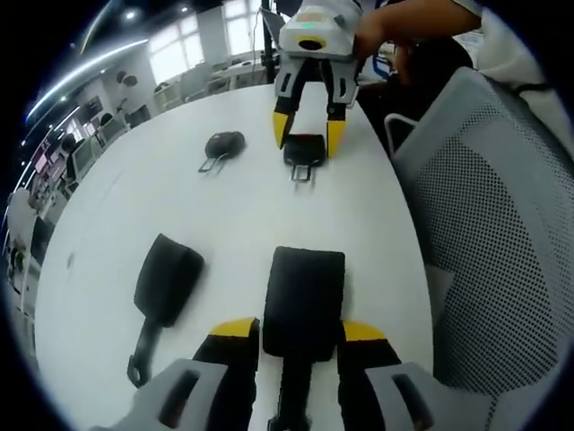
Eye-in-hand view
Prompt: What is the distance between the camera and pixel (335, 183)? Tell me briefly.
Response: Pixel (335, 183) appears at a camera distance of 21.0 centimeters.

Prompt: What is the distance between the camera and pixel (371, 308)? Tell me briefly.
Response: Pixel (371, 308) appears at a camera distance of 13.2 centimeters.

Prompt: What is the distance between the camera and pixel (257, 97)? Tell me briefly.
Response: Pixel (257, 97) appears at a camera distance of 42.5 centimeters.

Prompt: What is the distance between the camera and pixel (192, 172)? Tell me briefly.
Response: Pixel (192, 172) appears at a camera distance of 23.9 centimeters.

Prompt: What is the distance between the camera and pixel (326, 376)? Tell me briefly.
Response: Pixel (326, 376) appears at a camera distance of 10.5 centimeters.

